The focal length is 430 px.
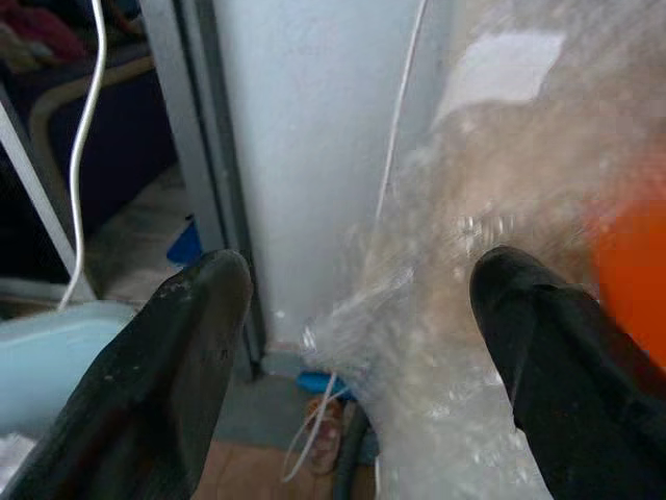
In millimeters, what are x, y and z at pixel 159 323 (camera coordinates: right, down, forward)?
(-28, 12, 67)

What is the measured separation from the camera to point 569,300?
0.230 feet

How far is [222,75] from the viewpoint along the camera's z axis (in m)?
0.64

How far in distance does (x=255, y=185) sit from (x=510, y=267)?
70.1 cm

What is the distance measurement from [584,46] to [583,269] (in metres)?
0.07

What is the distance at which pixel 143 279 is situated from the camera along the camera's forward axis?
3.734 feet

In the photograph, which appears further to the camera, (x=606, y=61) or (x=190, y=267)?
(x=606, y=61)

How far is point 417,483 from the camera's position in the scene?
0.17 metres

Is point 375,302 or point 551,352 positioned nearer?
point 551,352

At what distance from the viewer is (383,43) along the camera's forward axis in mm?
582

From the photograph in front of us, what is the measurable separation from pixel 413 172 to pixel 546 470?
9.5 cm

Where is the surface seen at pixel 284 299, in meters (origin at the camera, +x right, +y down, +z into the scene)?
(-0.109, 0.106, 0.889)

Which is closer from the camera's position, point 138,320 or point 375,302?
point 138,320

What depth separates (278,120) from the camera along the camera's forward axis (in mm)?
678

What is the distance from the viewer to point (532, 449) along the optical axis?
76mm

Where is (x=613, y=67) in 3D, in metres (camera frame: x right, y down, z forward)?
(0.082, -0.054, 0.125)

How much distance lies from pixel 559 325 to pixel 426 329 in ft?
0.21

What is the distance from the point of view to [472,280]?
0.331ft

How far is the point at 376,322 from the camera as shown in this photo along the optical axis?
0.14m

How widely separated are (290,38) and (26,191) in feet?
2.40

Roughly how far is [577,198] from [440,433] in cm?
9.1

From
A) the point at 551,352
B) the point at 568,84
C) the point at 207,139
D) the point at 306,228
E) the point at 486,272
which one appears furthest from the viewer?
the point at 306,228

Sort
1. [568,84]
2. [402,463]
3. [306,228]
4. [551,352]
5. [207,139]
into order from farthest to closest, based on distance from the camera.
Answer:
[306,228]
[207,139]
[402,463]
[568,84]
[551,352]
